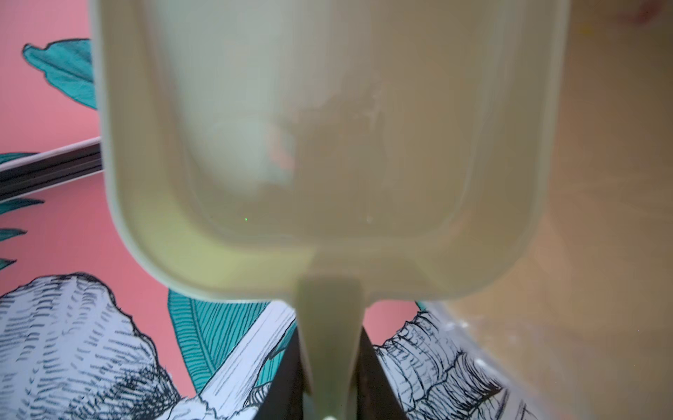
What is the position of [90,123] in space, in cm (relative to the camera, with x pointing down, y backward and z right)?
(-11.7, -36.7, -37.3)

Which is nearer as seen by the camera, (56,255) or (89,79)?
(89,79)

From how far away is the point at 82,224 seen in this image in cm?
38.1

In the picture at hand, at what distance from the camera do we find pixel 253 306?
0.37 meters

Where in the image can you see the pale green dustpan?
[328,145]

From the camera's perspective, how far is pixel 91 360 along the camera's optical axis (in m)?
0.33

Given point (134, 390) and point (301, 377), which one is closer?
point (301, 377)

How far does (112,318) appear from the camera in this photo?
1.135 feet

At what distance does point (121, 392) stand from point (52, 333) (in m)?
0.13

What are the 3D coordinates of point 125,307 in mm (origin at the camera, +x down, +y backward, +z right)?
(146, -351, -304)

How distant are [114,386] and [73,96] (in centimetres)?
37.6

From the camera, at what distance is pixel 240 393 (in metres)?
0.33

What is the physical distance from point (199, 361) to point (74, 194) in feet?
1.09

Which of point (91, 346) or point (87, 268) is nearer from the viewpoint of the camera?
point (91, 346)

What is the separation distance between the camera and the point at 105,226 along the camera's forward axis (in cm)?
38.2

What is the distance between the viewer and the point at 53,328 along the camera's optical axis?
0.34 m

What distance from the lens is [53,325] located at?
0.34m

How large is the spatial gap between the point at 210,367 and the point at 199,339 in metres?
0.04
